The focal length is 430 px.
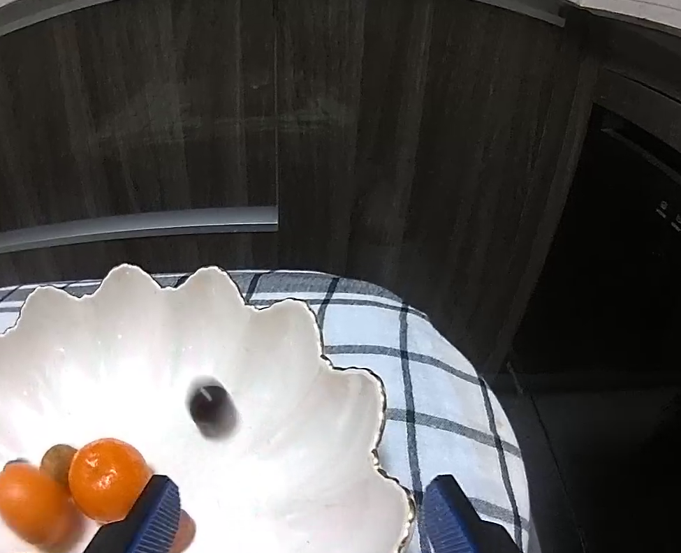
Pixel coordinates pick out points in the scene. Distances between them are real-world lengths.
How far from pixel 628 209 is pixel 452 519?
481mm

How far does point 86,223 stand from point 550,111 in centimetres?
67.2

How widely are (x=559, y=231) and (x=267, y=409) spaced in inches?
20.69

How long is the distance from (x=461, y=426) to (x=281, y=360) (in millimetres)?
119

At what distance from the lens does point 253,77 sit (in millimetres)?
476

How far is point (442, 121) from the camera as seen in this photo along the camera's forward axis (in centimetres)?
52.7

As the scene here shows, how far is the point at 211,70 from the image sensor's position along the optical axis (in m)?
0.464

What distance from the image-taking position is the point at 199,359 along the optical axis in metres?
0.245

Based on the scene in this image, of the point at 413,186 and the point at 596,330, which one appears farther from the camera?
the point at 413,186

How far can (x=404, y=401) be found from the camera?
0.854ft

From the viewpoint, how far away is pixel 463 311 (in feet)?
2.361

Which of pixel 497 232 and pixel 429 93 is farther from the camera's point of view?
pixel 497 232

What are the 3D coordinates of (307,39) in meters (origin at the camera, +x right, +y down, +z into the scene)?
(-0.031, -0.284, 0.455)

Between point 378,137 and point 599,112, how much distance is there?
297 mm

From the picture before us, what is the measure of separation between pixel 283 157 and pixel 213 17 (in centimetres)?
20.7

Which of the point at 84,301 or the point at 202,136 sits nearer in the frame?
the point at 84,301

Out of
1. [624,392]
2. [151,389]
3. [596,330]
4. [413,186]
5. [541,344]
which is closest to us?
[151,389]

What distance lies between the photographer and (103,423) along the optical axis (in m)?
0.228

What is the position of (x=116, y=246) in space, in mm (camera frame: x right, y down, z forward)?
(-328, -56, 579)

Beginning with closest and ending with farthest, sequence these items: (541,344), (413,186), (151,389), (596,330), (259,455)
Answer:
1. (259,455)
2. (151,389)
3. (596,330)
4. (413,186)
5. (541,344)

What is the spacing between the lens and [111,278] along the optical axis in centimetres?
25.2

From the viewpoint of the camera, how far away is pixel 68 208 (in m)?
0.539

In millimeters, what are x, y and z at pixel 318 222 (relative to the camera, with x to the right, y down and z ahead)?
(-29, -77, 605)
